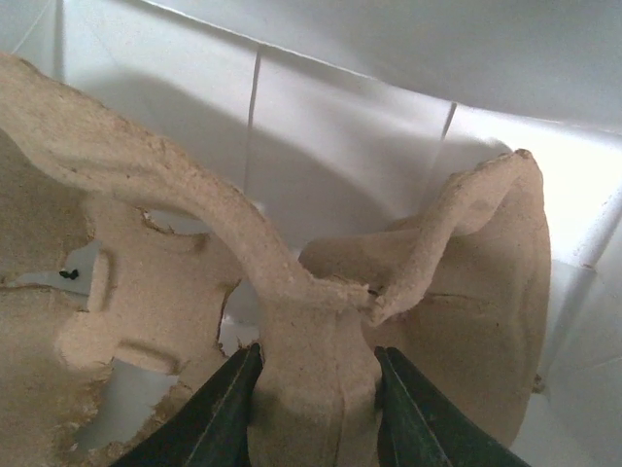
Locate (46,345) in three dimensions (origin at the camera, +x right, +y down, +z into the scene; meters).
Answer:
(-0.089, 0.038, 0.128)

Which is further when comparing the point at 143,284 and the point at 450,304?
the point at 450,304

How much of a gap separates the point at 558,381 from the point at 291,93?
0.17 meters

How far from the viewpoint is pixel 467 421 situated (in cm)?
6.0

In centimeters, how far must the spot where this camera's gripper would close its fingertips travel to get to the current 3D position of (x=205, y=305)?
4.5

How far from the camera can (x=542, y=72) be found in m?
0.14

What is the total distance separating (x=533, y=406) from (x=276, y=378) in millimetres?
139

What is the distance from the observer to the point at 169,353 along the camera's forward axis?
125 mm

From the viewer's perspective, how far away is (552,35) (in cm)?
13.5

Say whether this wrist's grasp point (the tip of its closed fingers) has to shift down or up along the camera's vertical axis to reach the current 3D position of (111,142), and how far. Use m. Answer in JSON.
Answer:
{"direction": "up", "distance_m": 0.053}

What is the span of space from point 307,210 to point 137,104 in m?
0.09

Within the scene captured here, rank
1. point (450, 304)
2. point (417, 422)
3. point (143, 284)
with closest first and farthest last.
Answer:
point (417, 422), point (143, 284), point (450, 304)

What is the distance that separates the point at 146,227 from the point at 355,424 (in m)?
0.08

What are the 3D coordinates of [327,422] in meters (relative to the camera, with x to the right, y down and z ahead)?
(0.004, 0.038, 0.077)

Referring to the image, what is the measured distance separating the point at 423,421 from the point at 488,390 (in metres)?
0.10

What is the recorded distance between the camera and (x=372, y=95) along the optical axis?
174 mm

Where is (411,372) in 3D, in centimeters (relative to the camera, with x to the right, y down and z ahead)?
(2.2, 2.8, 7.8)

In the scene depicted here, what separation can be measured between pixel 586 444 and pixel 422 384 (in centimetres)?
13.8

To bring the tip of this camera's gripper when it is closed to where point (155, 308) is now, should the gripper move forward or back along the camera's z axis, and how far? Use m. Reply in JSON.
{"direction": "forward", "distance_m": 0.027}

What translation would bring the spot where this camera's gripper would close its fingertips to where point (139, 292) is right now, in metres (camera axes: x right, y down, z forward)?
(-0.057, -0.015, 0.027)

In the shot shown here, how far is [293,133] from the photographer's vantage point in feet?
0.56

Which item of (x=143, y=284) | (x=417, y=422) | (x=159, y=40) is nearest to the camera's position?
(x=417, y=422)

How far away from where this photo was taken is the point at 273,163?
0.17 metres

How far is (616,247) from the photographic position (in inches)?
6.48

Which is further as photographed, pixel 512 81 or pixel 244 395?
pixel 512 81

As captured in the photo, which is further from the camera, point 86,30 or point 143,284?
point 86,30

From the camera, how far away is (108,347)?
129 millimetres
